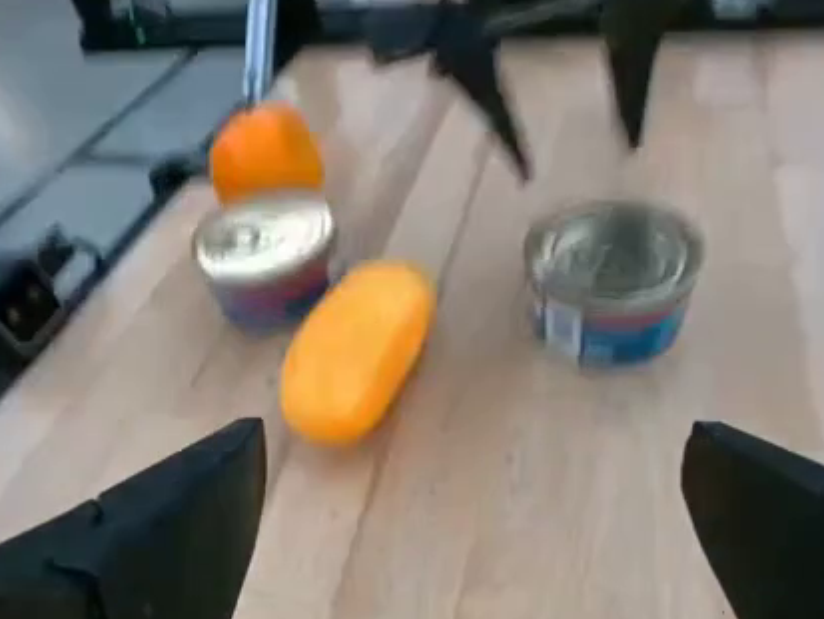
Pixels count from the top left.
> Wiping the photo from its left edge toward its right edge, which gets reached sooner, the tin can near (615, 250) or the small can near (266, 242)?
the small can
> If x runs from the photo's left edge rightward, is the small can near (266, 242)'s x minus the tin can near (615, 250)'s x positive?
no
